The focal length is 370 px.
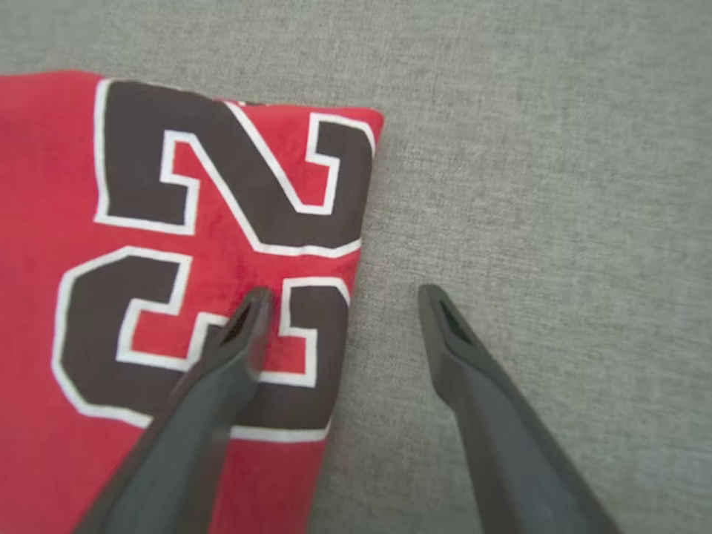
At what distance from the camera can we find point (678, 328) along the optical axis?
10.3 cm

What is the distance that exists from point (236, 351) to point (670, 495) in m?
0.116

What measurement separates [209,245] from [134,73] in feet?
0.321

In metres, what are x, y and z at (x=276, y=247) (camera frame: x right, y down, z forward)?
(-0.022, -0.006, 0.102)

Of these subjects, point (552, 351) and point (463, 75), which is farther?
point (463, 75)

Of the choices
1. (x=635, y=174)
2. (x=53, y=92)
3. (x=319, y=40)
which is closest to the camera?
(x=53, y=92)

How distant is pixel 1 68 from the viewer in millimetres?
153

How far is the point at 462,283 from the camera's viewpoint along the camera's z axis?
0.362ft

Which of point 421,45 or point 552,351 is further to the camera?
point 421,45

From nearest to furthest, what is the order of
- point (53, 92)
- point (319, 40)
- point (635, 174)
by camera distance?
point (53, 92) → point (635, 174) → point (319, 40)

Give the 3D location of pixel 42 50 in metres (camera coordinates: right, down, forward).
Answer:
(-0.143, -0.099, 0.152)

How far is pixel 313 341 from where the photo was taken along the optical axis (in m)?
0.095

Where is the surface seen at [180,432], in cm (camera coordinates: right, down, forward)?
(-3.0, 2.9, 6.2)

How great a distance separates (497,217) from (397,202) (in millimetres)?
30

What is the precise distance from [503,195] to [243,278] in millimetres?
81

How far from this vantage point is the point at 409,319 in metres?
0.110

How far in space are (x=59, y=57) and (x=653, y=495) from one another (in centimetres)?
26.3

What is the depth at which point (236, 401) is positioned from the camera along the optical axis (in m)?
0.077

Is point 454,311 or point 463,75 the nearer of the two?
point 454,311

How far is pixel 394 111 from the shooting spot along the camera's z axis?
0.409 feet

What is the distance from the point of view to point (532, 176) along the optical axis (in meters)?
0.115

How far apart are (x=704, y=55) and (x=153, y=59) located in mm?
198

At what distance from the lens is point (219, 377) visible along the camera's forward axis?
7.2 cm
